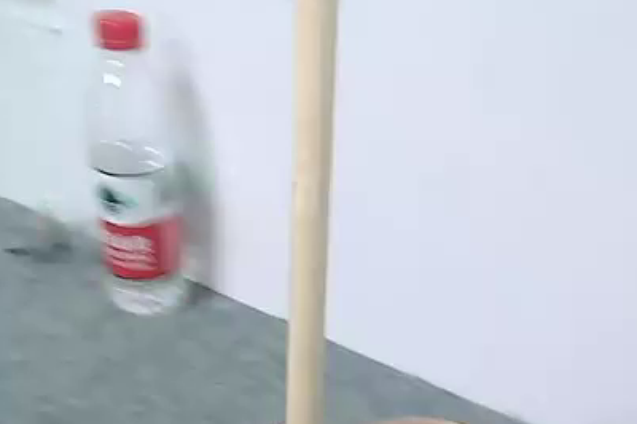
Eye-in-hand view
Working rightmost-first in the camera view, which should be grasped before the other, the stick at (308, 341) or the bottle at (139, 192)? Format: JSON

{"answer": "the stick"}

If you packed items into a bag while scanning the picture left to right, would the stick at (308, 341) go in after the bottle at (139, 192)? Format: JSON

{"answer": "yes"}

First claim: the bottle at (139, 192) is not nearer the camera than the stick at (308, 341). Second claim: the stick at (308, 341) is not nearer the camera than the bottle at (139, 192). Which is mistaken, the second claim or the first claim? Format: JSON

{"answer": "the second claim"}

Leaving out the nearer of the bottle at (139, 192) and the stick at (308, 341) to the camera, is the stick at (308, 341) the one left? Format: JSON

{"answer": "no"}

